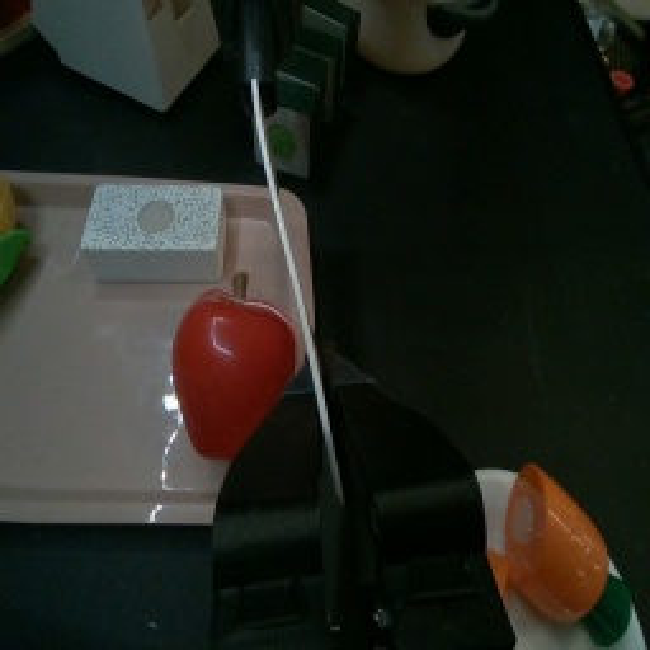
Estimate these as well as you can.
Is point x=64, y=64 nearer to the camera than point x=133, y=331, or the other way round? point x=133, y=331
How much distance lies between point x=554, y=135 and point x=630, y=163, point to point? about 58 mm
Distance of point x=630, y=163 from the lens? about 302 mm
